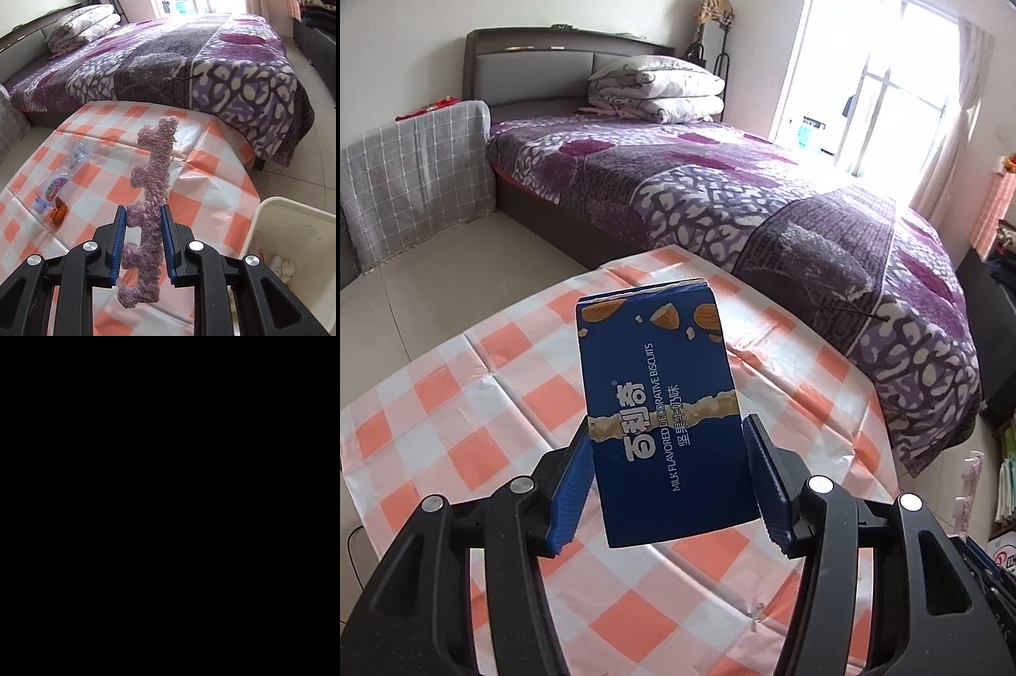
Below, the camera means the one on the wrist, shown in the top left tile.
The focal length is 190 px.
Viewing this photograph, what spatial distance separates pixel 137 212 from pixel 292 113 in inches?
17.65

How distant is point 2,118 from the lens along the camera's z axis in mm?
953

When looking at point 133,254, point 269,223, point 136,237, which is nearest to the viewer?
point 133,254

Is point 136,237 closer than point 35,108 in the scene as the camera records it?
Yes

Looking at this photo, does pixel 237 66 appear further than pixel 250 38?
No

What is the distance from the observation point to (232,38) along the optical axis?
1.760 ft

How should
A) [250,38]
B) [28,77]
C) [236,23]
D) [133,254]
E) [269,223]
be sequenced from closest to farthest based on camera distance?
[133,254] < [269,223] < [250,38] < [236,23] < [28,77]

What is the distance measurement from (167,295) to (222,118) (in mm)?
414

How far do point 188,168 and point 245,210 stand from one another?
126 millimetres

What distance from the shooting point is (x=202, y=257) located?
0.230ft

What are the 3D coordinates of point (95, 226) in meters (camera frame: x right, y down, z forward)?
(-0.126, 0.105, 0.298)

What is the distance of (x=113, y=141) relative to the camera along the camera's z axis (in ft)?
1.35

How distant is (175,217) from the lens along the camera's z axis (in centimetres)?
28.4

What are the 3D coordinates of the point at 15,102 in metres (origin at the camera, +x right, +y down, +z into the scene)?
(-1.131, -0.504, 0.973)

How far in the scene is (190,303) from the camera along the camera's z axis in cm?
19.7

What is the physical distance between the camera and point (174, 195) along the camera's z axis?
303 mm

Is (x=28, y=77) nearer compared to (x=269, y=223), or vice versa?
(x=269, y=223)

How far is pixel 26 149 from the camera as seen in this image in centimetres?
102.8

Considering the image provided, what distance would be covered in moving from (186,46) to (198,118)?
1.008 ft

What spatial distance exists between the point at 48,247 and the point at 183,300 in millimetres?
266

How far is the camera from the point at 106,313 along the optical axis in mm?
199

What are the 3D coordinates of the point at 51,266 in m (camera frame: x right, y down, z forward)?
(-0.050, 0.044, 0.061)

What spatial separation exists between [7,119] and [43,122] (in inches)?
14.13
